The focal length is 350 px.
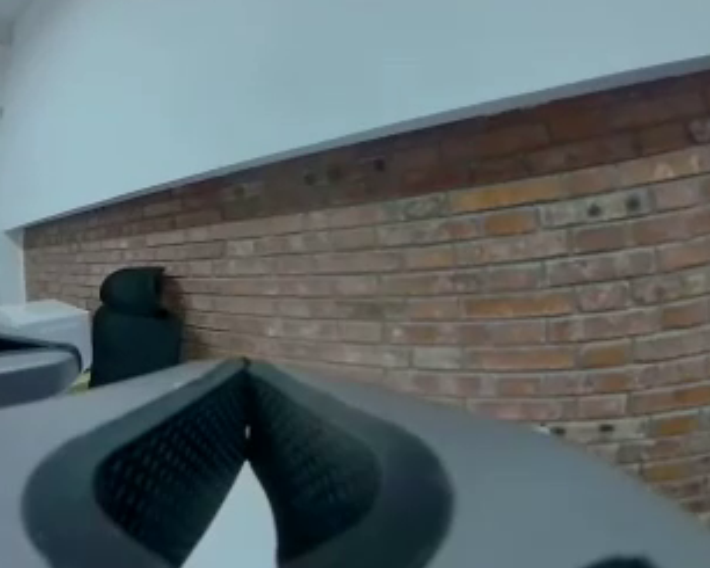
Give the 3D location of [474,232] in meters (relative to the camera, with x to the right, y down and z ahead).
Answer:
(0.259, -0.102, 0.762)

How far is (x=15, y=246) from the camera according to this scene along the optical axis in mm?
1653

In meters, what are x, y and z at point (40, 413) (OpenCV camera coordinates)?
(-0.070, 0.036, 0.063)

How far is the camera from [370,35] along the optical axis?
0.616 metres

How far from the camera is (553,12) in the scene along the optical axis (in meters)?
0.499

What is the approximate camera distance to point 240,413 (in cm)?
10.6

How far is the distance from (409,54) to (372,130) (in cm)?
17.2

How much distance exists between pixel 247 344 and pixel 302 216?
423 millimetres

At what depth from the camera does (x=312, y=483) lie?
0.298ft

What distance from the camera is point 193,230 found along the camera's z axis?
1052mm

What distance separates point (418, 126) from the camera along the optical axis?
0.678 metres

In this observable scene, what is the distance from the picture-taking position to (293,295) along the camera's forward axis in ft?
3.110

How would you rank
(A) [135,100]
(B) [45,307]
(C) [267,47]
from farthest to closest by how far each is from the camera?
(B) [45,307] → (A) [135,100] → (C) [267,47]

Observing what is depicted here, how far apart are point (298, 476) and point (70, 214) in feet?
5.733

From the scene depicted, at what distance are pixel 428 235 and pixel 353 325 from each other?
28.5cm

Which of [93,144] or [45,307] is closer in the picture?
[93,144]

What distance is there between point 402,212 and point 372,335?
11.90 inches

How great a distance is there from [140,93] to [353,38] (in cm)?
75.4

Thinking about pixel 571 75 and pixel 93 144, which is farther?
pixel 93 144

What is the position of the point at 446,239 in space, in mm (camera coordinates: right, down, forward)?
(203, -92, 785)

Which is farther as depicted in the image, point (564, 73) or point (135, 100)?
point (135, 100)

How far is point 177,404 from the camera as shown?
3.26 inches

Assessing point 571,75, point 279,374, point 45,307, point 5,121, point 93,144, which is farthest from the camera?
point 5,121
